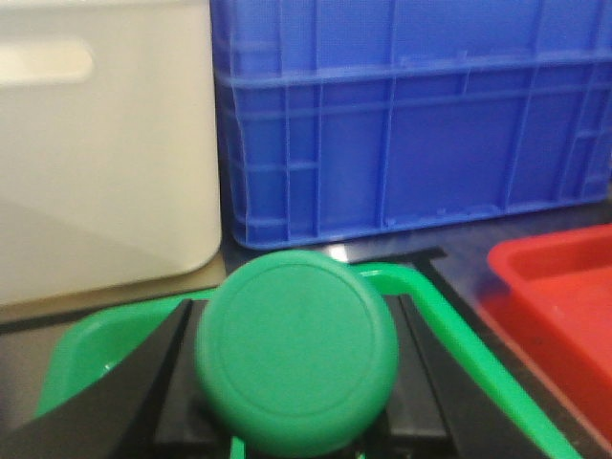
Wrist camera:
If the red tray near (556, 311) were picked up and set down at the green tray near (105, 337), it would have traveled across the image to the left.
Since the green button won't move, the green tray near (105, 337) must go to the right in the image to meet it.
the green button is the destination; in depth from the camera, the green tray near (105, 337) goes closer
